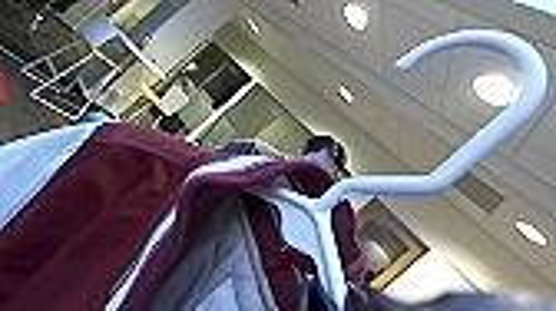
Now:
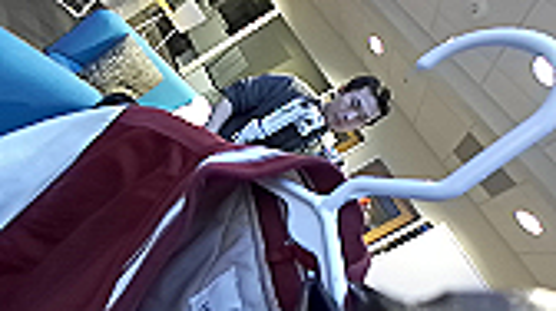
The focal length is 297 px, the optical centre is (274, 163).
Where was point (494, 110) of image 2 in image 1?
[460, 134]
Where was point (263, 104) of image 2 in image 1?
hidden
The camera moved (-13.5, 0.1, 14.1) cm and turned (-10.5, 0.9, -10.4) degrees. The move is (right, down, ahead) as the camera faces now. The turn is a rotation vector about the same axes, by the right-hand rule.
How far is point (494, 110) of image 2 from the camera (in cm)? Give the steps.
In image 1: (460, 134)
Lens distortion: small
Without the rotation = (460, 134) rotated by (10.5, -0.9, 10.4) degrees = (465, 113)
Shift in x = 465 - 494 = -29 px
Pixels from centre = 465 - 274 = 191 px
Depth = (focal length × move right - pixels from centre × move ahead) / shift = (297 × (-13.5) - 191 × 14.1) / (-29) = (-4009.5 - 2693.1) / (-29) = -6702.6 / (-29) = 231.1 cm
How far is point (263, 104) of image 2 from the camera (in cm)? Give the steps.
In image 1: hidden, so can't triangulate
Estimated depth ≈ 114.2 cm
